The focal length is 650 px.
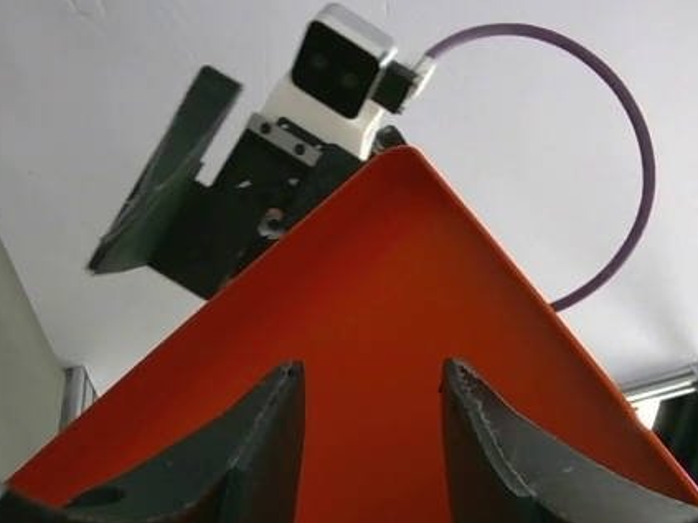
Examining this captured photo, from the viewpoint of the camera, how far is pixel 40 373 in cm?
63.7

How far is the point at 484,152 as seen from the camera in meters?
0.726

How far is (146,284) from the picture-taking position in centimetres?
72.0

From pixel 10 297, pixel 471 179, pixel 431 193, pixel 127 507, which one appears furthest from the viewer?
pixel 471 179

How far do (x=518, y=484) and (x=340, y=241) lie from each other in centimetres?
14.7

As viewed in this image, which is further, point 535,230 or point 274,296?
point 535,230

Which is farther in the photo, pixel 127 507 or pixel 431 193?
pixel 431 193

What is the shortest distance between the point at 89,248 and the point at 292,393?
0.605 m

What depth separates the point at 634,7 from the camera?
67.8 cm

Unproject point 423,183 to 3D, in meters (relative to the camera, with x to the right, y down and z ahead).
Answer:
(0.024, -0.025, 0.208)

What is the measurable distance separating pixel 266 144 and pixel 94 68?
322 millimetres

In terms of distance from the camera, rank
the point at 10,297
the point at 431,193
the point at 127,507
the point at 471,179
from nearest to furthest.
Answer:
the point at 127,507 → the point at 431,193 → the point at 10,297 → the point at 471,179

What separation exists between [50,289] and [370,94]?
19.60 inches

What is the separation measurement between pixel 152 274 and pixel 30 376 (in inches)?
6.55

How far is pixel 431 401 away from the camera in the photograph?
0.550ft

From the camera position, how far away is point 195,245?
32.5 cm

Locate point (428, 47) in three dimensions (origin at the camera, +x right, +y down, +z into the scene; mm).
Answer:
(79, -213, 647)

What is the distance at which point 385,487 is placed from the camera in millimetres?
155

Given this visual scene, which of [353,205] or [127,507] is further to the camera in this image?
[353,205]

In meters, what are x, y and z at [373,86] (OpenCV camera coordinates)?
(0.013, -0.088, 0.328)

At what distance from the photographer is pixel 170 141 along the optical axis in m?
0.292

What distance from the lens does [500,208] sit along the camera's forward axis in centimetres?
77.3

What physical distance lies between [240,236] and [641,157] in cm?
62.8
